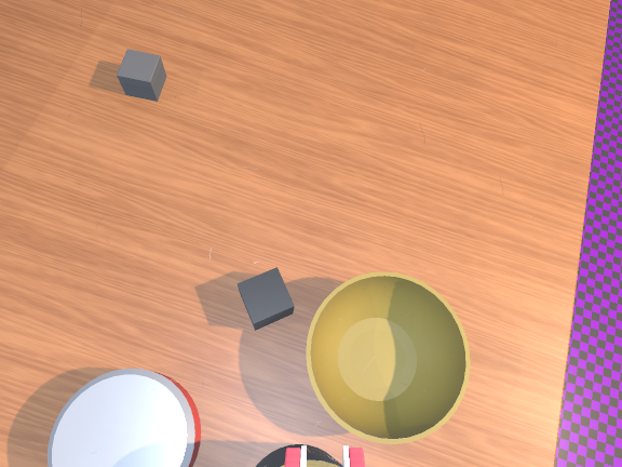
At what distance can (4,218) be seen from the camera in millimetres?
365

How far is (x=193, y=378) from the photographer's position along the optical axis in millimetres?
336

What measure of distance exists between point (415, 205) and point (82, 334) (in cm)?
27.1

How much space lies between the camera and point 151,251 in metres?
0.365

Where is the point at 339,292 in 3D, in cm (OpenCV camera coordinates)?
(2.0, 4.0, 32.4)

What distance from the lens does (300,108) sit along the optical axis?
1.373 feet

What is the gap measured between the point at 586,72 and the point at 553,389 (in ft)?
1.016

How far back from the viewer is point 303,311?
1.173 feet

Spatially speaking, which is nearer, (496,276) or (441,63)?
(496,276)

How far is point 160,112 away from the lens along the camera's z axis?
40.6 cm

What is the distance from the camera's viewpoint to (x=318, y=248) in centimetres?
37.6

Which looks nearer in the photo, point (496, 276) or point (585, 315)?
point (496, 276)

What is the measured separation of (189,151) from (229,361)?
17.3 cm

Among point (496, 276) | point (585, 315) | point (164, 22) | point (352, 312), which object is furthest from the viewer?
point (585, 315)

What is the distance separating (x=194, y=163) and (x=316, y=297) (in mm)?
149

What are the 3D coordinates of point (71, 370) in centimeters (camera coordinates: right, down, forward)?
(-16.4, 9.4, 33.3)

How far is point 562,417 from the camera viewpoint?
1.156m
